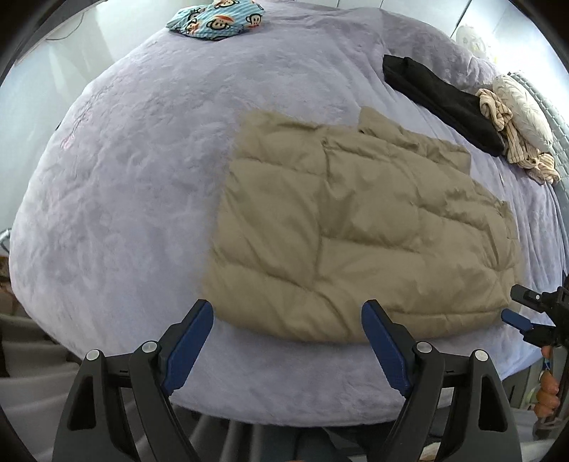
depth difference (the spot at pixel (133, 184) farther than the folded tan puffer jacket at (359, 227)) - 4.6 cm
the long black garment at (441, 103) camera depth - 43.7 cm
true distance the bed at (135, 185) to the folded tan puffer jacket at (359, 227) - 31.8 cm
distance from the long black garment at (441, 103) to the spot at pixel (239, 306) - 74.3 cm
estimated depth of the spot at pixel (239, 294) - 20.0 cm
